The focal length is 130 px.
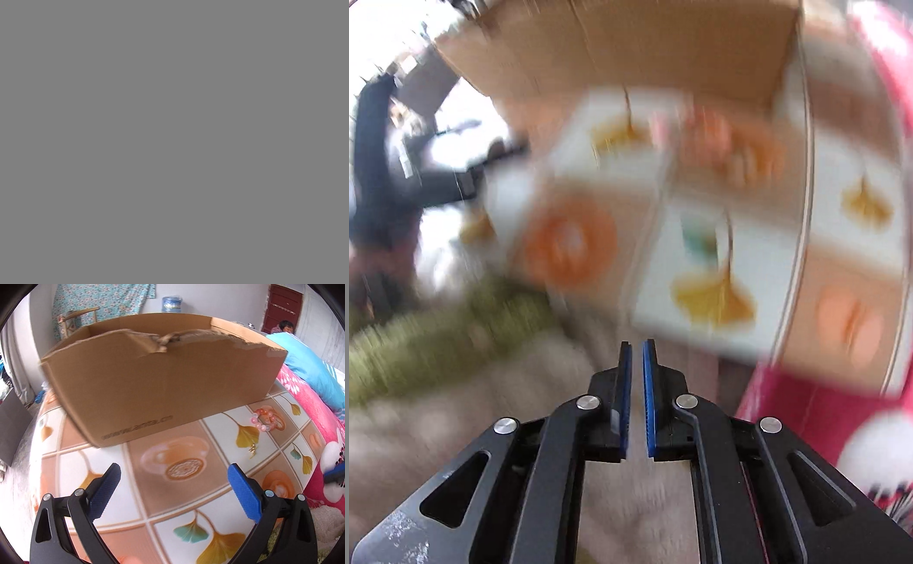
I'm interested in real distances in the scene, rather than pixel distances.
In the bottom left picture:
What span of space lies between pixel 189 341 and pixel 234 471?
10.5 cm

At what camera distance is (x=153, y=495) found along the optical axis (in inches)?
4.38

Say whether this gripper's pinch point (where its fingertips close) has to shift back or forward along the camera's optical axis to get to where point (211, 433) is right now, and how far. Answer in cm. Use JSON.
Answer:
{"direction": "forward", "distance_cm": 2.8}

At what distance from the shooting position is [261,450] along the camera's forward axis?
146 millimetres

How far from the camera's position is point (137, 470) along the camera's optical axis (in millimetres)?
125

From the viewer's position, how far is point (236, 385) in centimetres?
14.1

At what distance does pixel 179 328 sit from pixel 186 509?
1.112 feet

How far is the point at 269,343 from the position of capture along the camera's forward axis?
0.15 meters

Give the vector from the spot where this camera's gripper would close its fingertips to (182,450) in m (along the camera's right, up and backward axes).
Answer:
(0.011, 0.011, -0.011)

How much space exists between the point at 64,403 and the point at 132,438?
83 mm

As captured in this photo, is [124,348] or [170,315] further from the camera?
[170,315]

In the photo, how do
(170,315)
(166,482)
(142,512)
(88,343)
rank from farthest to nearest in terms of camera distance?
(170,315), (166,482), (142,512), (88,343)

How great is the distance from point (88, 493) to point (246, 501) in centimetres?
10.6

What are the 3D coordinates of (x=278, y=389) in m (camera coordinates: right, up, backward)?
(0.264, 0.099, -0.243)

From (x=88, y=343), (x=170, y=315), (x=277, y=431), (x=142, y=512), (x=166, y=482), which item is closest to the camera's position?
(x=88, y=343)

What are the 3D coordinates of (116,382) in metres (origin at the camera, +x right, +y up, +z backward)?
(-0.039, 0.032, -0.082)

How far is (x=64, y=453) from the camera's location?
124mm

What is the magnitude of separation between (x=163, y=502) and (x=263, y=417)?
19.6cm

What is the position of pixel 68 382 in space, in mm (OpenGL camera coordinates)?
(-69, 31, -64)

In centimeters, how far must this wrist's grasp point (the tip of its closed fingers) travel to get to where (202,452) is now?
3.6

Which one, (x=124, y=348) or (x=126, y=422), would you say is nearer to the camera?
(x=124, y=348)

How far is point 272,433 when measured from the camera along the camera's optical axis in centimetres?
16.5

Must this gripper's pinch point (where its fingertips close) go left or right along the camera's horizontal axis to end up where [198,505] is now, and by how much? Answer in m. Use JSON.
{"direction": "right", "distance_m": 0.025}

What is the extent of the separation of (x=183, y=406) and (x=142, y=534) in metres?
0.13

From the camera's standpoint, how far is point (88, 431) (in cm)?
10.5

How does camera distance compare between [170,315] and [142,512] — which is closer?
[142,512]

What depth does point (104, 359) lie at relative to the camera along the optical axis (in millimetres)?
65
